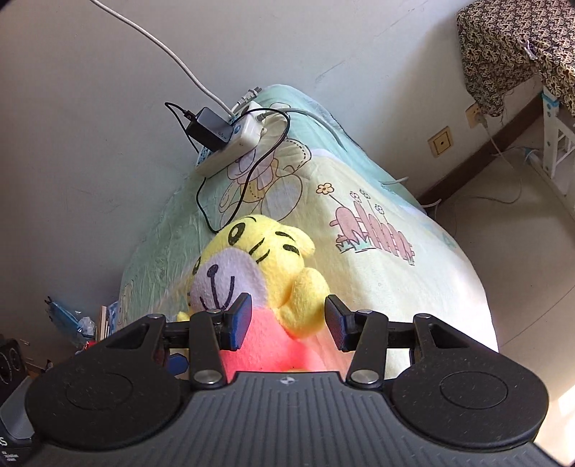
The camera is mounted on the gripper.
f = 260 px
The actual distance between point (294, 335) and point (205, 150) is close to 424 millimeters.
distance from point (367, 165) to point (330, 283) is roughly 349 millimeters
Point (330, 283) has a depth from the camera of 216 millimeters.
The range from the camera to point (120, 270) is 809 millimeters.
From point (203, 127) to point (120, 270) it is 701 millimeters.
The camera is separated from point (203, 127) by 372 millimeters.
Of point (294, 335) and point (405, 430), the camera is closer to point (405, 430).
